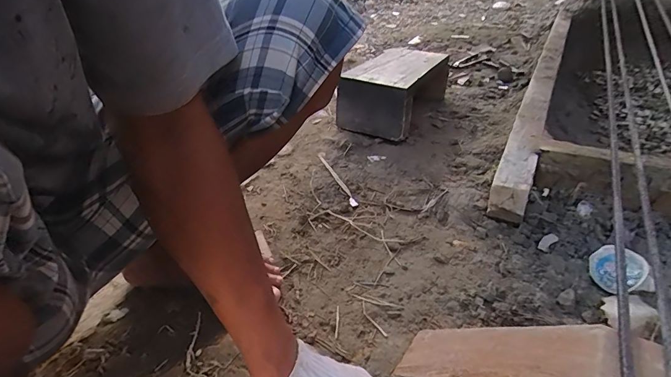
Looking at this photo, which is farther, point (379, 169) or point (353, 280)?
point (379, 169)

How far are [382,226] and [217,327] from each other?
35.0 centimetres

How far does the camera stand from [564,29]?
1.529 m

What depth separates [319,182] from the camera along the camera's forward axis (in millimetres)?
843

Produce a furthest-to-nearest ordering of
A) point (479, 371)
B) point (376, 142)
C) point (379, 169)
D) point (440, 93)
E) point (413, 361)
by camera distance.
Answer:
point (440, 93) > point (376, 142) > point (379, 169) > point (413, 361) > point (479, 371)

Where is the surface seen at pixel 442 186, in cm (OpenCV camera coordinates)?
(23.2, -0.5, 82.2)

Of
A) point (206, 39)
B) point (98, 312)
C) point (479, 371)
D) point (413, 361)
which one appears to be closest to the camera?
point (206, 39)

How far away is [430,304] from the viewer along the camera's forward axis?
586 millimetres

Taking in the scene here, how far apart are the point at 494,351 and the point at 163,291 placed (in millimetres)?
486

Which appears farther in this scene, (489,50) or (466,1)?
(466,1)

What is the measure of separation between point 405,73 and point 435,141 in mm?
194

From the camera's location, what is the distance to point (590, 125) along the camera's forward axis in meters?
1.196

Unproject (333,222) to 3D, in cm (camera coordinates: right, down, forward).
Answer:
(-0.3, 6.6, 73.6)

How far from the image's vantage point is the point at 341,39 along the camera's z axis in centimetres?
36.8

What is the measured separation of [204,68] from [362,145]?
72.4 cm

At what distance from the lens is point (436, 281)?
2.040ft

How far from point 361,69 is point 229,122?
705 millimetres

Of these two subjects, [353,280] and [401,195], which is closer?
[353,280]

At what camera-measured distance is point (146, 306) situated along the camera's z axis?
0.584 meters

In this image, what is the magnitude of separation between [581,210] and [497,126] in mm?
414

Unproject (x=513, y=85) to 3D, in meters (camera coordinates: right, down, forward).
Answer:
(0.597, -0.347, 1.270)

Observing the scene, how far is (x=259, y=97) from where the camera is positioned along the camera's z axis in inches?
14.45

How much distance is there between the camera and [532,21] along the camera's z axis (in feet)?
6.316
